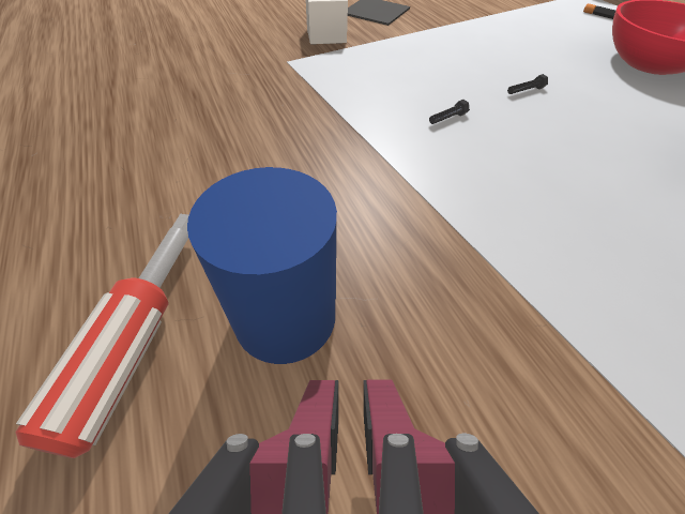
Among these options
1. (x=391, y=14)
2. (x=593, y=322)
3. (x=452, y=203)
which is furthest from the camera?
(x=391, y=14)

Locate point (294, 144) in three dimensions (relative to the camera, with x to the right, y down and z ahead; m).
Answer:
(-0.032, -0.076, 0.243)

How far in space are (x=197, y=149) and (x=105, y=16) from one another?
0.855 feet

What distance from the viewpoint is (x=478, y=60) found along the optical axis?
32.3 centimetres

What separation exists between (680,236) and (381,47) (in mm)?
272

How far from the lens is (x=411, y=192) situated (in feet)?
0.708

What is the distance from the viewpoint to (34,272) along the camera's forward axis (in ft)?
0.574

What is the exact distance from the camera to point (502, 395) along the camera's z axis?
0.144m

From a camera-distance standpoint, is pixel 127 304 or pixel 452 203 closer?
pixel 127 304

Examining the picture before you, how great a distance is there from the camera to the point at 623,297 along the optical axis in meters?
0.173

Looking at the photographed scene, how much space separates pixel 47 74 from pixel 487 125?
34.8 centimetres

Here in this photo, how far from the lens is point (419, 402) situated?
142mm

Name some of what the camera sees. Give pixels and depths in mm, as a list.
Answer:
- cylinder (270,259): 102 mm
- tile (377,11): 385 mm
- screwdriver (101,359): 127 mm
- bowl (649,44): 286 mm
- bolt (451,112): 258 mm
- block (326,20): 323 mm

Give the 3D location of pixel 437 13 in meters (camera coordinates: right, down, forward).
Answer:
(0.102, -0.263, 0.391)

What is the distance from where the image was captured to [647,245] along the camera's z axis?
0.193m

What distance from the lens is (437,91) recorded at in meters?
0.288

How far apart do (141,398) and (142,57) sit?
0.303m
